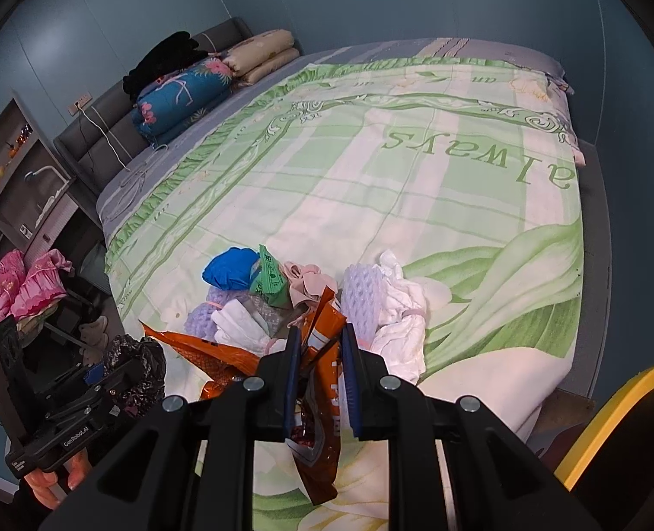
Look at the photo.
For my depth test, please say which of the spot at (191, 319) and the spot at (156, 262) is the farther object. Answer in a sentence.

Between the spot at (191, 319) and the spot at (156, 262), the greater distance from the camera belongs to the spot at (156, 262).

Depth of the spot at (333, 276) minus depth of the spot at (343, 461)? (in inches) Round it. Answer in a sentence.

Measured from the camera, the spot at (333, 276) sits behind the spot at (343, 461) by 5 inches.

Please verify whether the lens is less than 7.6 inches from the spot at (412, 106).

no

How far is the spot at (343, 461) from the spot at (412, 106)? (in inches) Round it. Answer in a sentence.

The distance of the spot at (343, 461) from the spot at (412, 106) is about 24 inches.

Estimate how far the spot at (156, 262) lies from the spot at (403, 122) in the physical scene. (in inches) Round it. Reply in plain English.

Straight-line distance, the spot at (403, 122) to the spot at (156, 262): 22 inches.

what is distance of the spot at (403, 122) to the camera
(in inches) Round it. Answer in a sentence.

The spot at (403, 122) sits 17 inches from the camera.

